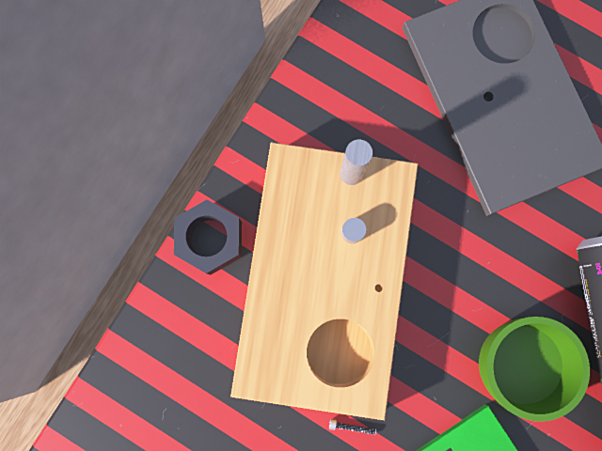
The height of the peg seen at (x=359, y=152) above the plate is 54 mm.
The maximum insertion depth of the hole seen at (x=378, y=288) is 6 mm.
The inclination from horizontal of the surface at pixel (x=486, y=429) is 0 degrees.
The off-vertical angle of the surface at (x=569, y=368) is 7 degrees.
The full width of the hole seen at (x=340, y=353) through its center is 39 mm.
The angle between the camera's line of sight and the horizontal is 83 degrees.
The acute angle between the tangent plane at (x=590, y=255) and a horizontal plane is 72 degrees.
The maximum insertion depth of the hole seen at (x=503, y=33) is 6 mm.
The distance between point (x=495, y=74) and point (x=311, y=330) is 197 mm.
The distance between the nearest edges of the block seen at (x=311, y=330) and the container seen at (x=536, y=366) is 53 mm.
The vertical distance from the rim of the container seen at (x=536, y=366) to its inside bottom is 25 mm.
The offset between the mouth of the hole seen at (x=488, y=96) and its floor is 9 mm.
